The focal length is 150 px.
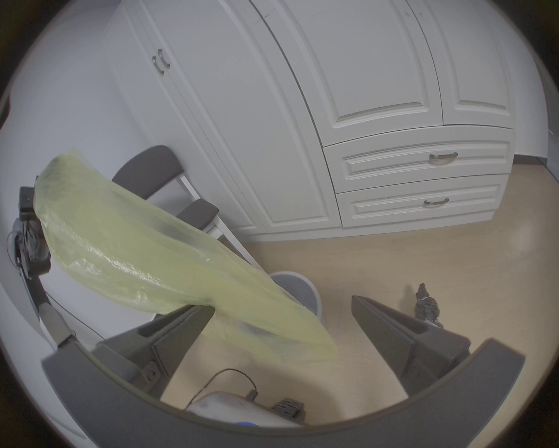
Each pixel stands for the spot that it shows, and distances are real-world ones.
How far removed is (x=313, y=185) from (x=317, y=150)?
13.7 centimetres

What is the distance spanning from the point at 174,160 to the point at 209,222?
45.4cm

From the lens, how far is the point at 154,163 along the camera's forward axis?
552 mm

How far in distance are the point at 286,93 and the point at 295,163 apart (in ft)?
0.761

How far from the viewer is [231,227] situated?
3.035 ft

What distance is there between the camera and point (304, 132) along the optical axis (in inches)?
16.71

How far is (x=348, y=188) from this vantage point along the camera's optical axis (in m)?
0.515

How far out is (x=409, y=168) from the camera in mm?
380

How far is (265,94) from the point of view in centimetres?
36.5

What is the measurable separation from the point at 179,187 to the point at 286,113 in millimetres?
899

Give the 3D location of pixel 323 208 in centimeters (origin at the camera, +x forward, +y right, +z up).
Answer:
(61.8, 18.6, 6.7)

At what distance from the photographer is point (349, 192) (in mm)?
523

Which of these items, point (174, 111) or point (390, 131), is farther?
point (174, 111)

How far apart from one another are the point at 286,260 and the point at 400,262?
1.707 ft

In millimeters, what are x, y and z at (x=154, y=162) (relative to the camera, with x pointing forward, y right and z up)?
(552, -593, 293)

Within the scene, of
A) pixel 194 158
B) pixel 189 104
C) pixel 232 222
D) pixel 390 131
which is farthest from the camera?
pixel 232 222

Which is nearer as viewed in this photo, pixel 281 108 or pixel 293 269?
pixel 281 108

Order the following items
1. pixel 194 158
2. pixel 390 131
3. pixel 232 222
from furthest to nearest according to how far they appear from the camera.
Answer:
pixel 232 222 > pixel 194 158 > pixel 390 131

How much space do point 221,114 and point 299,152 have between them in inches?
12.27

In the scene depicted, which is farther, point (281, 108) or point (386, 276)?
point (386, 276)

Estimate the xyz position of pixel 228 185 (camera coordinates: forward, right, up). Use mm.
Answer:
(680, -243, 184)

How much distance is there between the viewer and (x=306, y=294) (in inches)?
15.70

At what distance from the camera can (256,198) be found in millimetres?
688
